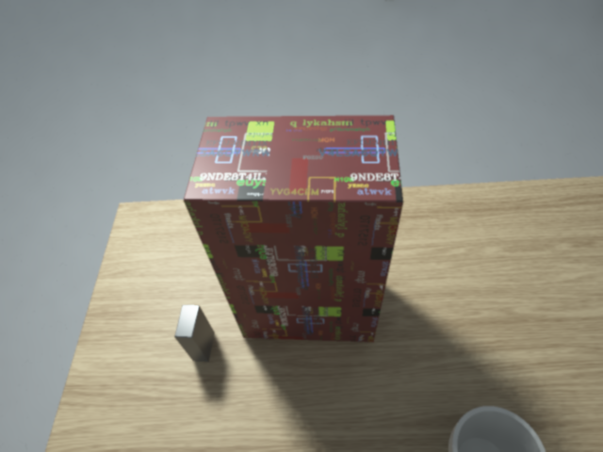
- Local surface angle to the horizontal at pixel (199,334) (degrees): 90
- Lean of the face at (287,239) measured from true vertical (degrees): 0
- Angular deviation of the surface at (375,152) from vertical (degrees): 90
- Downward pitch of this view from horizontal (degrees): 53
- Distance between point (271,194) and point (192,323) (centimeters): 17
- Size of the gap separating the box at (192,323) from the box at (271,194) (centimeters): 3
